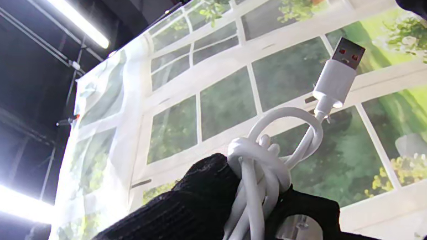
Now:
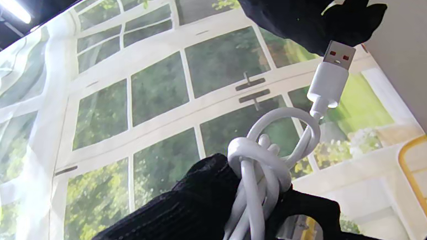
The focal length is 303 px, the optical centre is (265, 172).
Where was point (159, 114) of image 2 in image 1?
[227, 128]
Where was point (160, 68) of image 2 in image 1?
[227, 84]
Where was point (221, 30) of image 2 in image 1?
[288, 42]
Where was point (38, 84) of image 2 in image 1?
[117, 103]
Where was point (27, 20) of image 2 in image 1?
[105, 45]
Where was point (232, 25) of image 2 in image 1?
[299, 37]
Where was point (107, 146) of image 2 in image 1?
[178, 160]
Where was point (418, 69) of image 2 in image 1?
out of view
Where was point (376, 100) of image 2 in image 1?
out of view
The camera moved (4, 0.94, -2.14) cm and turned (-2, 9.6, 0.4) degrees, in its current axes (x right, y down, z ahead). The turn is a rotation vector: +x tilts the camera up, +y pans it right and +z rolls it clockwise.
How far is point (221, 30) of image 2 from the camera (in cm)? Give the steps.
Match in image 1: (288, 42)
Lens distortion: small
Without the rotation = (288, 42) rotated by (2, -9.6, -0.4) degrees = (236, 29)
Parallax in x = 236 − 221 = 15 px
Pixels from centre = 236 − 265 = -29 px
Depth = (focal length × move right − pixels from centre × move ahead) ÷ parallax = (303 × 4 − (-29) × (-2.14)) ÷ 15 = (1212 − 62.06) ÷ 15 = 1149.94 ÷ 15 = 76.7 cm
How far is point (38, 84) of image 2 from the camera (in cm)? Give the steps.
Match in image 1: (117, 103)
Lens distortion: small
Without the rotation = (117, 103) rotated by (2, -9.6, -0.4) degrees = (45, 85)
Parallax in x = 45 − 38 = 7 px, too small to triangulate
Depth by eye ≈ 83.9 cm
